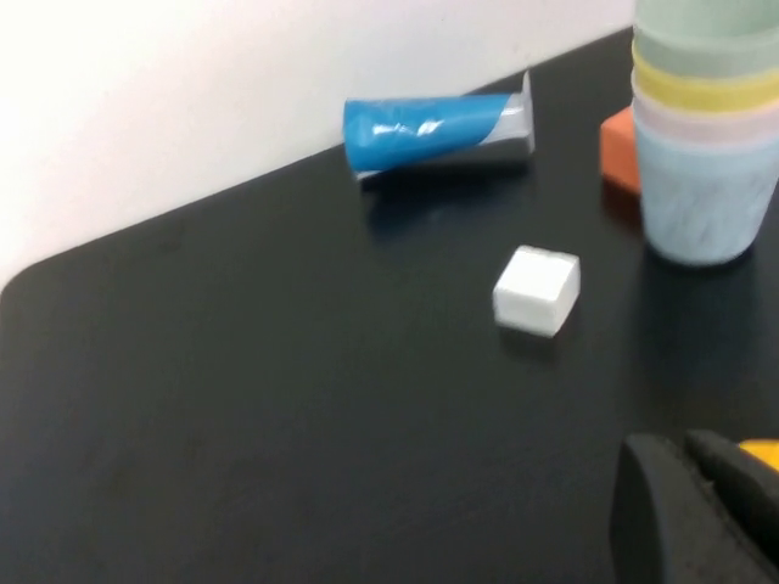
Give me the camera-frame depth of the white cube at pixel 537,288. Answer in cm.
40.4
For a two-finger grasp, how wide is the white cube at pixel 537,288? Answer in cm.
4.7
